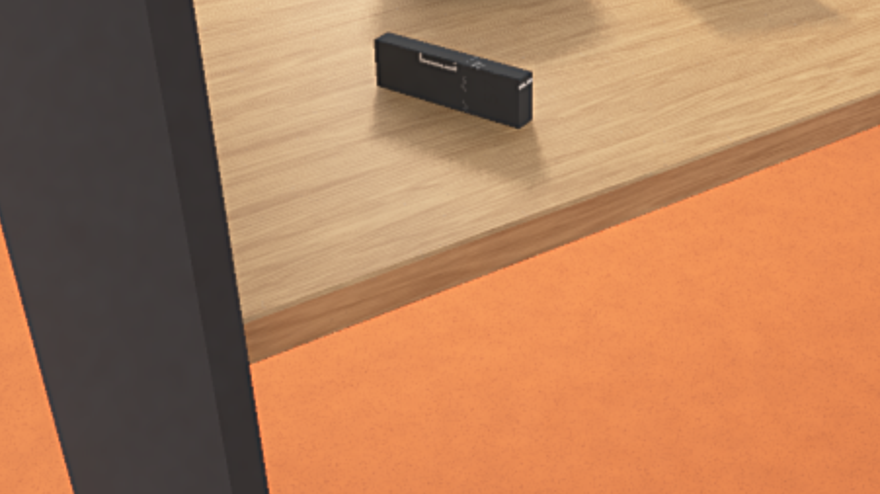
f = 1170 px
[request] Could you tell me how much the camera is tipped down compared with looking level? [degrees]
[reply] 33
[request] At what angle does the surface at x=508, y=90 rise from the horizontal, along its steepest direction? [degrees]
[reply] 90
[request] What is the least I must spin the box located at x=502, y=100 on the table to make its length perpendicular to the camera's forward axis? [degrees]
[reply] 37
